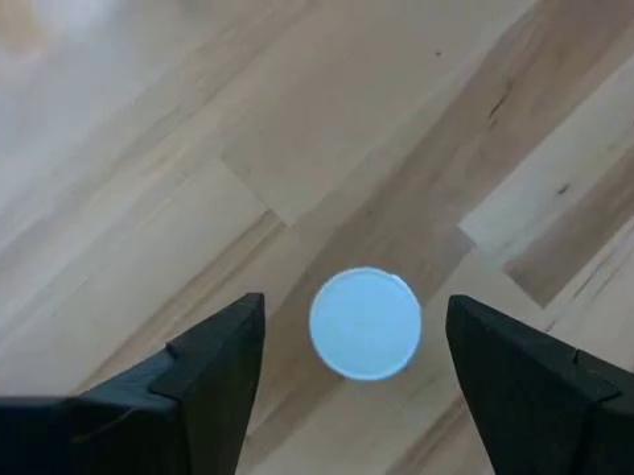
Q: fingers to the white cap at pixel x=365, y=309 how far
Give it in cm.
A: About 1 cm.
